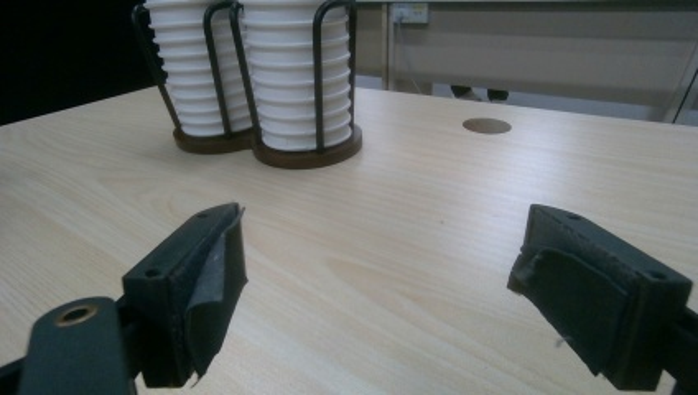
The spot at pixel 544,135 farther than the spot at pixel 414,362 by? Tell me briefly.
About 195 millimeters.
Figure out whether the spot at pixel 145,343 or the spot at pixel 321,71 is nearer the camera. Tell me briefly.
The spot at pixel 145,343 sits closer.
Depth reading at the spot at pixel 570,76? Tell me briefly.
The depth is 960 millimeters.
